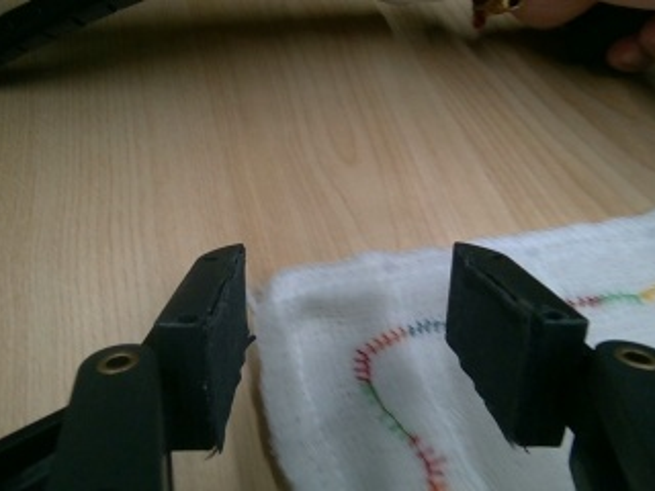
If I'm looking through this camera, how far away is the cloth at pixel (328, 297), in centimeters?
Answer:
13.1 centimeters.
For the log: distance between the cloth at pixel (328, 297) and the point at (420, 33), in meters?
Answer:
0.139 meters.
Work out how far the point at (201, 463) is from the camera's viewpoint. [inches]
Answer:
4.1 inches.
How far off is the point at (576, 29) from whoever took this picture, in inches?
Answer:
7.8 inches.
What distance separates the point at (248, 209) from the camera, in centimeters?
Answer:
14.3 centimeters.
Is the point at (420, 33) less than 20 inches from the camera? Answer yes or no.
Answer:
Yes.
